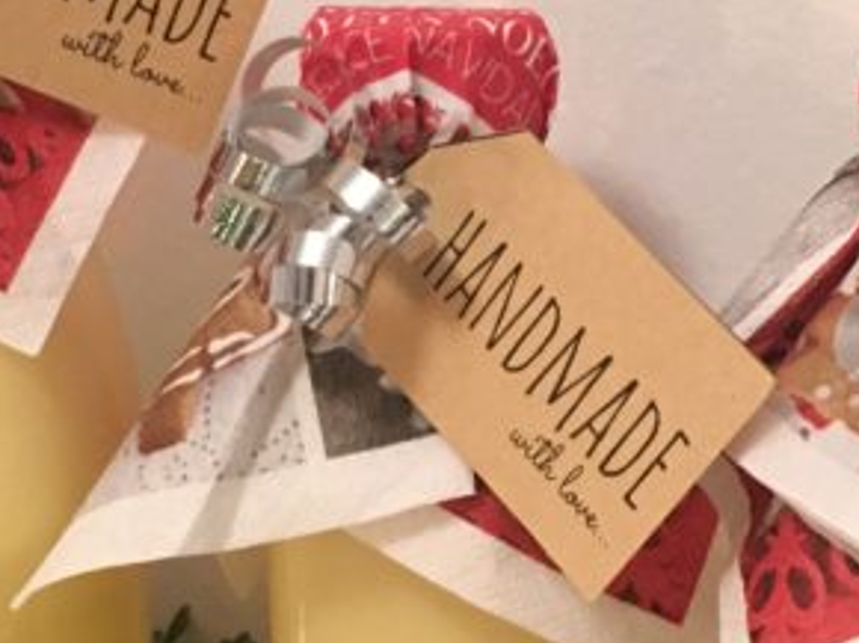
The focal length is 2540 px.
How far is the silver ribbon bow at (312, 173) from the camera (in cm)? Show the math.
Edge pixels: (255, 57), (408, 249)
Real span ≈ 3.3 cm
Apparent span = √((408 - 255)² + (249 - 57)²) = 246 px
Depth = focal length × real span / apparent span = 2540 × 3.3 / 246 = 34.1 cm
